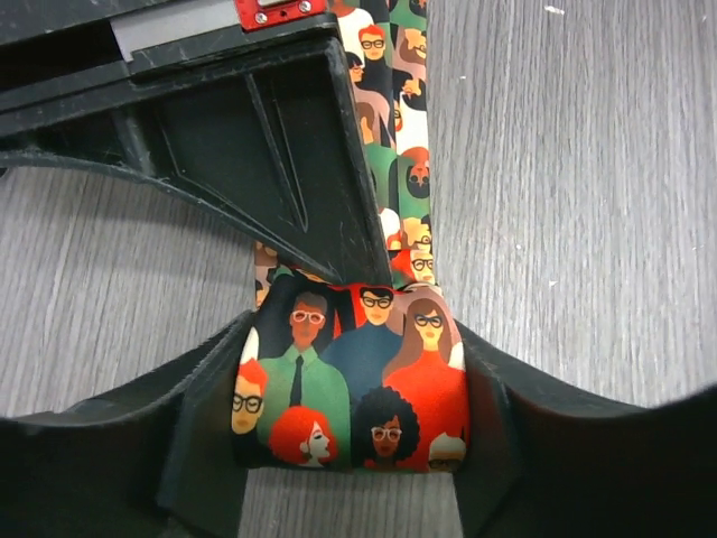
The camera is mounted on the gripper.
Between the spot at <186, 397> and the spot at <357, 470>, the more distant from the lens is the spot at <357, 470>.
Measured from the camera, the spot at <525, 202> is one hundred seventy-three millimetres away.
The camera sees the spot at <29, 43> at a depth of ninety-nine millimetres.
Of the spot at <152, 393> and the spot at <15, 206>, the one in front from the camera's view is the spot at <152, 393>.
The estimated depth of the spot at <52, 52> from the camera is one hundred two millimetres.
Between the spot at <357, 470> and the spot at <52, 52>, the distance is one hundred twenty-four millimetres.
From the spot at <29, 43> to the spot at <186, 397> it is eighty-eight millimetres.
